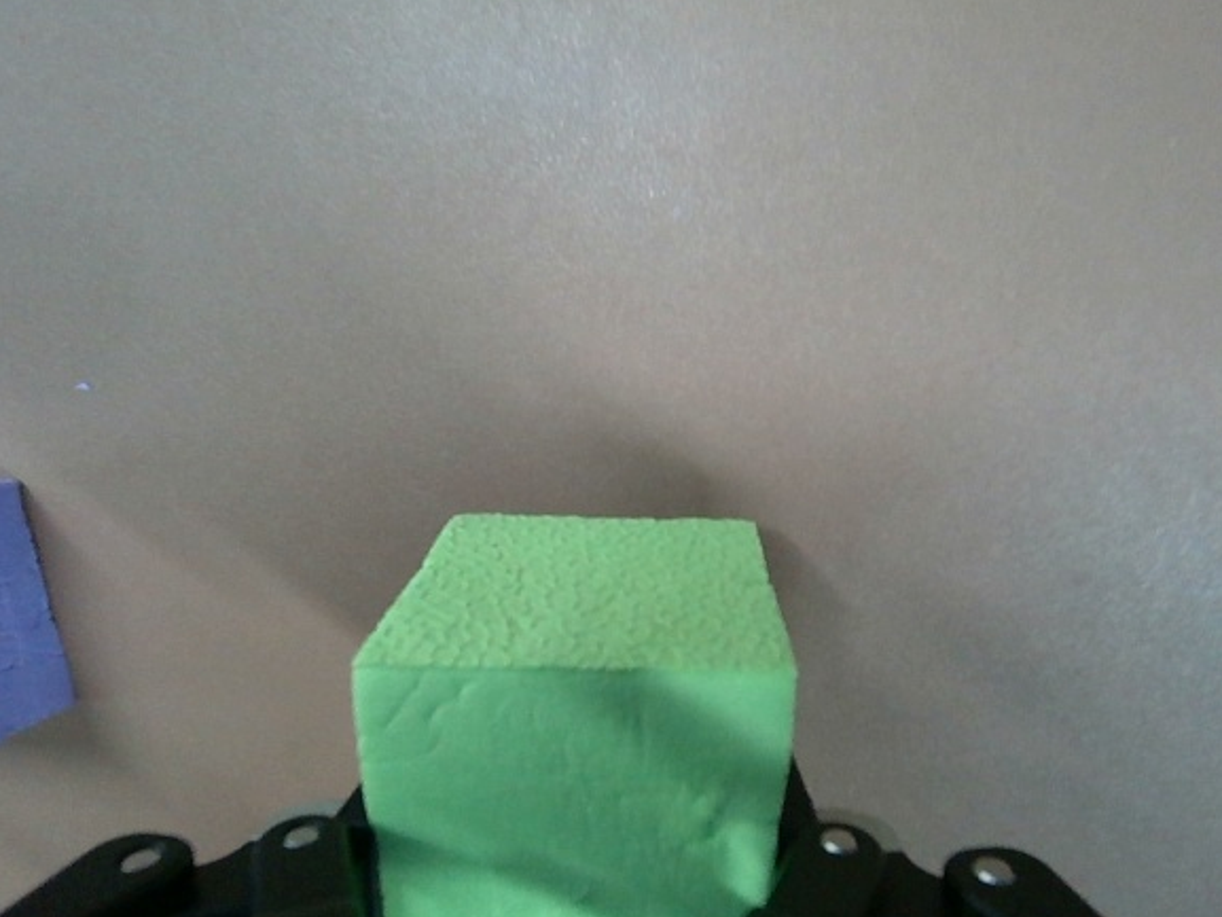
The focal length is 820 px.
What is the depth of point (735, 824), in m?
0.113
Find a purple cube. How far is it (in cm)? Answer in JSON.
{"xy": [5, 649], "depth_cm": 20.1}
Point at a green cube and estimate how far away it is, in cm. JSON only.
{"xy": [572, 754], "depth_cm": 11.1}
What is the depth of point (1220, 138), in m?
0.150
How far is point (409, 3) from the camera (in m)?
0.168
